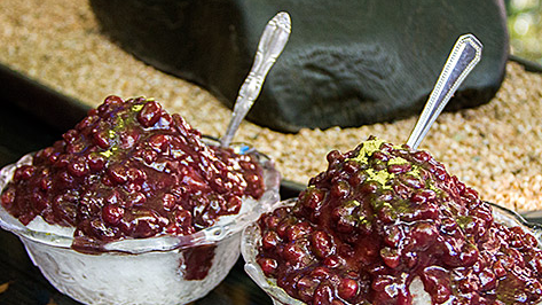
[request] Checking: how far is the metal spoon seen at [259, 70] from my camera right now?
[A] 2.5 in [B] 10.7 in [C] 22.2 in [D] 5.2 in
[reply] C
